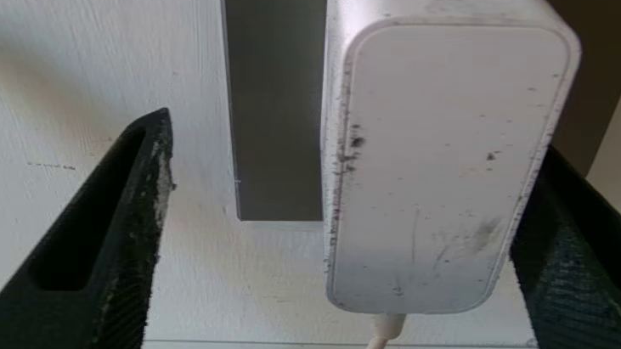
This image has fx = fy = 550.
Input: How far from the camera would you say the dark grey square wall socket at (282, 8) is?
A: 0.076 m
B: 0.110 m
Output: B
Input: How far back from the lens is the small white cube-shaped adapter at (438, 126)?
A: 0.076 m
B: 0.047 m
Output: A
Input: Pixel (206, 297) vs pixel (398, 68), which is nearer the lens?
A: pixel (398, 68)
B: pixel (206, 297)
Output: A
